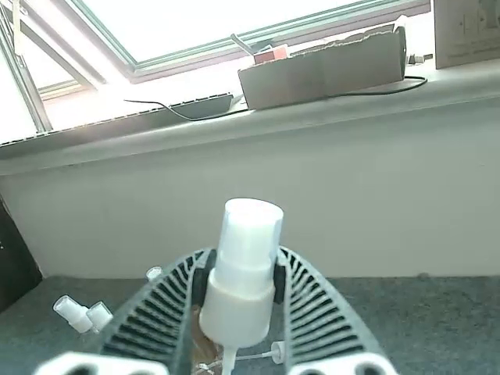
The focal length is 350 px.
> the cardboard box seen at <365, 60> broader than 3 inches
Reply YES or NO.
NO.
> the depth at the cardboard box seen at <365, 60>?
14.0 inches.
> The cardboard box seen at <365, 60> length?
7.1 inches.
